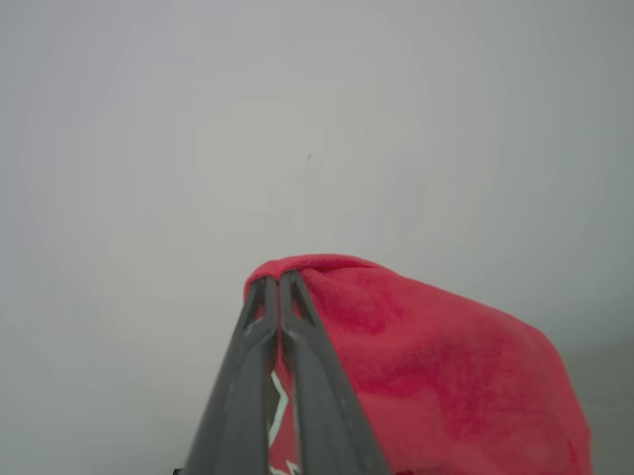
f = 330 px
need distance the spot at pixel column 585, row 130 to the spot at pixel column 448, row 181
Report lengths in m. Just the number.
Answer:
0.184
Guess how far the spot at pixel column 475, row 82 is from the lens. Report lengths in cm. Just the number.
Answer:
43.1
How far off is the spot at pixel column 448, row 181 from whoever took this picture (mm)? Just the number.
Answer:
475
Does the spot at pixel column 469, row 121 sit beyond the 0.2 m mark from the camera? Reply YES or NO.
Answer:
YES
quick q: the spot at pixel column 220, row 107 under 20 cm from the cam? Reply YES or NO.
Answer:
NO
